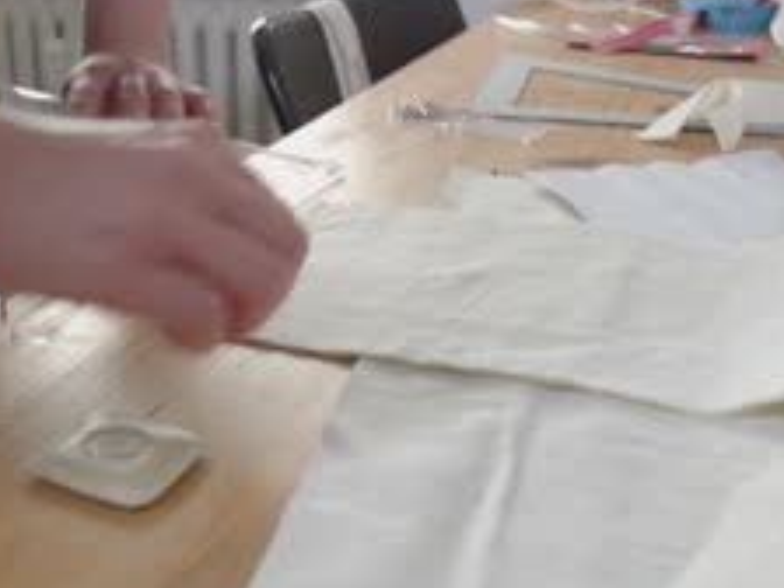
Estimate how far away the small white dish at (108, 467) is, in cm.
42.1
